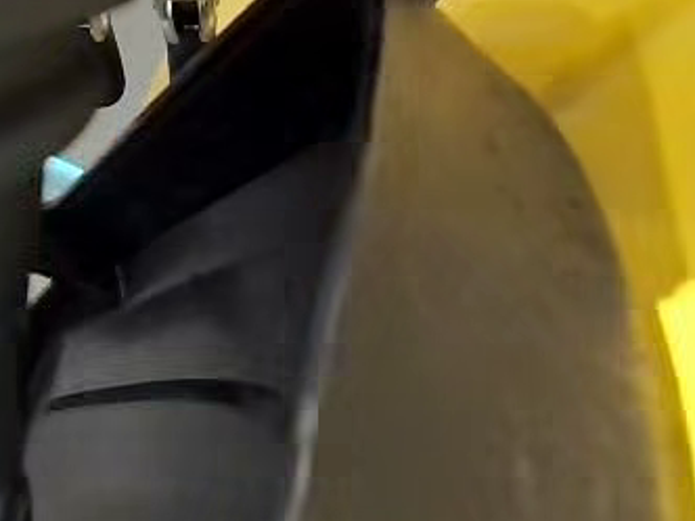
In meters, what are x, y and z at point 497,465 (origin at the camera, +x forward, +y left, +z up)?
(0.074, -0.015, -0.021)

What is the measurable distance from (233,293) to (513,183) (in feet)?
0.24

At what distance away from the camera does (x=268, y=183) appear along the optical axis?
0.480ft

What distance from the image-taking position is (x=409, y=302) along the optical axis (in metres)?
0.07

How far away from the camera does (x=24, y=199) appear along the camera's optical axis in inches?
2.41

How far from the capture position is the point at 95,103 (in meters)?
0.07

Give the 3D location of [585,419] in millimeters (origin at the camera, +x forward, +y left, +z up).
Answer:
(87, -28, -19)

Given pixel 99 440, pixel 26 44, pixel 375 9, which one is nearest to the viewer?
pixel 26 44

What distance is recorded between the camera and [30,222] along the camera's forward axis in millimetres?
64

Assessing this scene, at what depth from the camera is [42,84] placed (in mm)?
57

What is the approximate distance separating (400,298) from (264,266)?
0.08m

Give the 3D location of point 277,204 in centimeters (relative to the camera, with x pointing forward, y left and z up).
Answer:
(14.6, 1.6, 1.3)

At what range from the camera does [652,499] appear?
0.294ft

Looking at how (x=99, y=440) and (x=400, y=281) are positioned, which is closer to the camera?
(x=400, y=281)

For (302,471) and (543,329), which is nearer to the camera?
(302,471)

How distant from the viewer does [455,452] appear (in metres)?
0.07

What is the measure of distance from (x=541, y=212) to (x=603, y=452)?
0.03 metres

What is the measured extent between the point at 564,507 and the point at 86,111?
0.07 meters

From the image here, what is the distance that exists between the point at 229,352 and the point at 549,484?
0.282ft

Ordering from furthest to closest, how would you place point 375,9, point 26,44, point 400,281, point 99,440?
point 99,440 → point 375,9 → point 400,281 → point 26,44

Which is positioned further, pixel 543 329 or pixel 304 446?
pixel 543 329

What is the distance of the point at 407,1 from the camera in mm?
101
